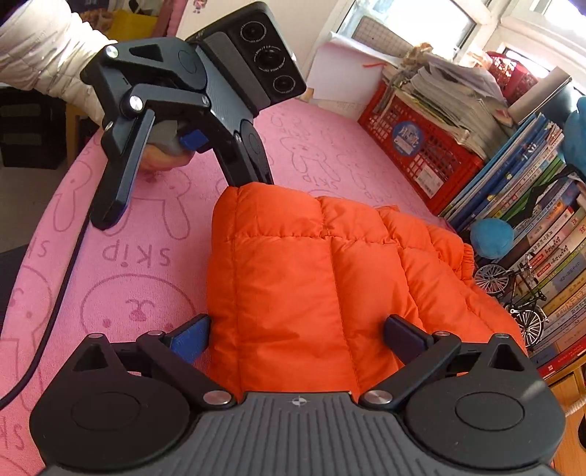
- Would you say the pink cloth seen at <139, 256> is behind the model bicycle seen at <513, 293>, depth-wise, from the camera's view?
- No.
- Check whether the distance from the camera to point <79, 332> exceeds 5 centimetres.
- Yes.
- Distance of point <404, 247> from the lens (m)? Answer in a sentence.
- The distance from the camera to point <404, 247> is 0.182 metres.
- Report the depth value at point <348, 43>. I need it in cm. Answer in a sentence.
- The camera is separated from point <348, 43> by 47.2 centimetres.
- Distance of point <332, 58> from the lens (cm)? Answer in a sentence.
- Relative to the camera, point <332, 58> sits at a depth of 52.2 centimetres.
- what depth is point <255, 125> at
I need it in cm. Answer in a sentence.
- Seen from the camera, point <255, 125> lies at a depth of 38.6 centimetres.
